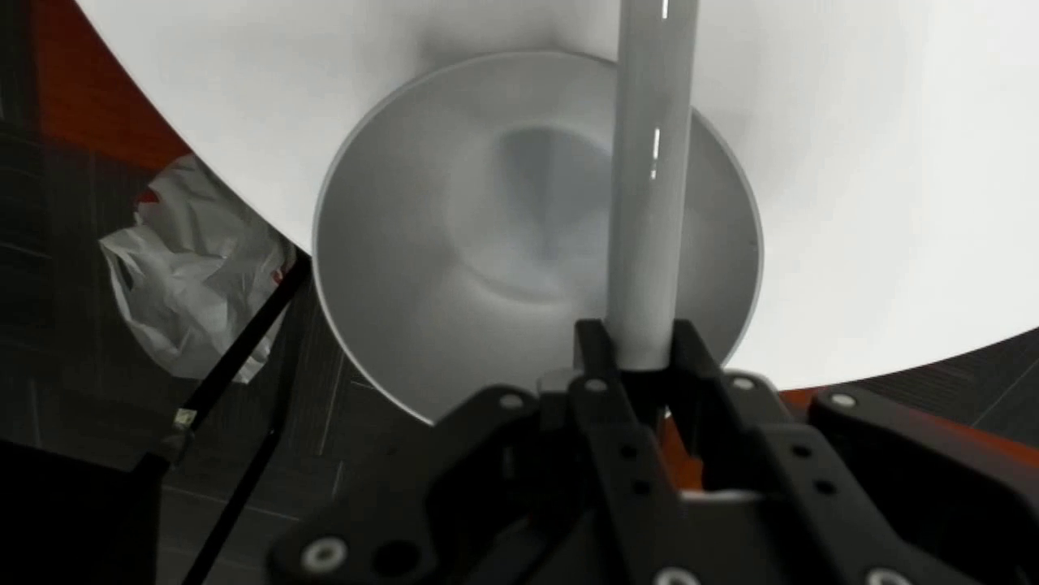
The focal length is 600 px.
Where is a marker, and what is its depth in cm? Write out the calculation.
Pixel: (653, 184)
Edges: (613, 183), (684, 186)
Size in pixels = sqrt((684 - 613)^2 + (186 - 183)^2) = 71 px
Physical size ≈ 1.8 cm
Depth = focal length * physical size / size in pixels = 600 * 1.8 / 71 = 15.2 cm
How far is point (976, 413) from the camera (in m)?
1.352
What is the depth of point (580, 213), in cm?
28.6
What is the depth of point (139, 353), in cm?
131.8
